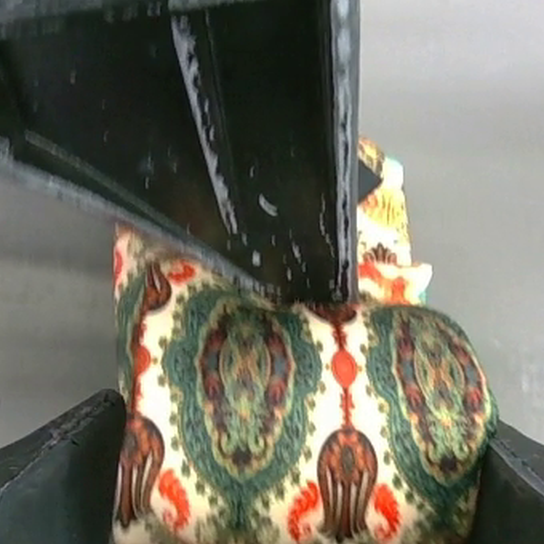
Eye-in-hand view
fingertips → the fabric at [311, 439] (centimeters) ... 3.7
